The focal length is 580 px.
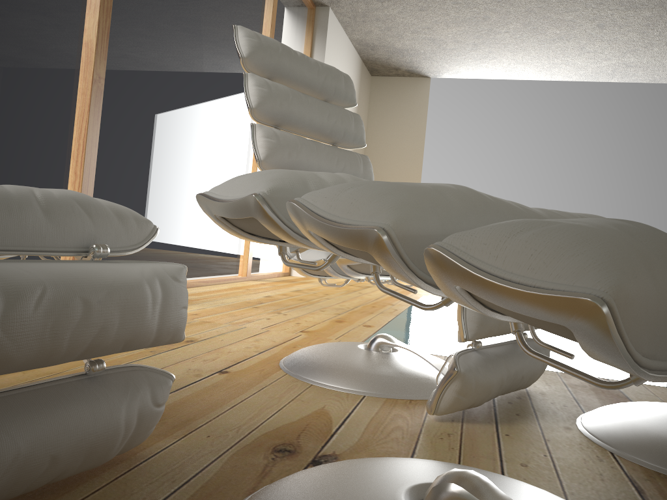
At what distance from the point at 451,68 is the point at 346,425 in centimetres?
610

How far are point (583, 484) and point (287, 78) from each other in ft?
4.52

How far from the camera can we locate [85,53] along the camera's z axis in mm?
2381

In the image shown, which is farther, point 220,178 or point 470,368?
point 220,178

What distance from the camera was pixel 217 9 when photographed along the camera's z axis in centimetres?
346

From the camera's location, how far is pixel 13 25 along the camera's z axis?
2.01m

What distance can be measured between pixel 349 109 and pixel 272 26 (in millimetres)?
2110

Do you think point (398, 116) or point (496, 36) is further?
point (398, 116)

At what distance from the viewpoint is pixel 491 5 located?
4854mm

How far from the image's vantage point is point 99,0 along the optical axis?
241 centimetres

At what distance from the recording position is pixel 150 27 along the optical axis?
281 centimetres

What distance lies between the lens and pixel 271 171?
0.58m

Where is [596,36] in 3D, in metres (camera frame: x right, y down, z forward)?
(2.42, -1.80, 5.30)

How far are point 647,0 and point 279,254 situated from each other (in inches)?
194

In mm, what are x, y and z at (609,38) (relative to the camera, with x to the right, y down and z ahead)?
(2541, -1788, 5319)

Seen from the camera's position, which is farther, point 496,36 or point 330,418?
point 496,36

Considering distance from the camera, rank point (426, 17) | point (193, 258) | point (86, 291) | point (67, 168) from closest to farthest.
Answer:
point (86, 291) → point (67, 168) → point (193, 258) → point (426, 17)

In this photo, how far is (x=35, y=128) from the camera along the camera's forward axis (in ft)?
7.07

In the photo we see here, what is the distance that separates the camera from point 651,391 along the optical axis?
1729mm

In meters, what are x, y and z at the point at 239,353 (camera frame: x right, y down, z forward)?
(-0.28, 0.36, 1.70)

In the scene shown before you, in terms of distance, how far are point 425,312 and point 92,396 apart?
2669mm

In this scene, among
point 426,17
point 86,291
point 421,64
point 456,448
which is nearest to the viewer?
point 86,291

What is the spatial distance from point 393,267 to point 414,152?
679cm
